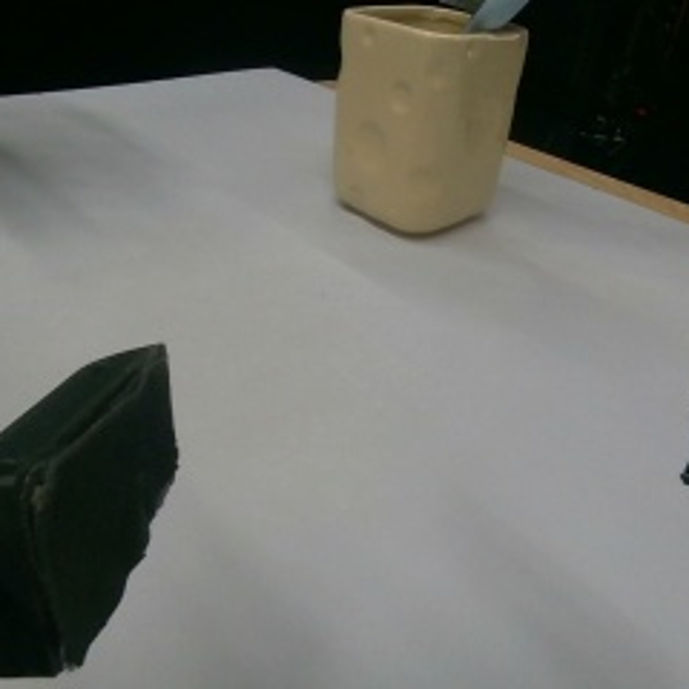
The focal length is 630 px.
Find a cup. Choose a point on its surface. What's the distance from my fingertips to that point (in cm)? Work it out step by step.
Where the fingertips would meet: pixel (418, 380), depth ≈ 11.2 cm
Cup: pixel (426, 84), depth ≈ 31.5 cm
Ahead = object depth − fingertip depth = 31.5 − 11.2 = 20.3 cm
Right of the fingertips ≈ 2.0 cm
Down from the fingertips ≈ -13.8 cm
Total distance = √(ahead² + right² + down²) = √(20.3² + 2.0² + (-13.8)²) = 24.6 cm
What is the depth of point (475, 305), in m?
0.311
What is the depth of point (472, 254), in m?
0.356
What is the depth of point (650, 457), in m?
0.233
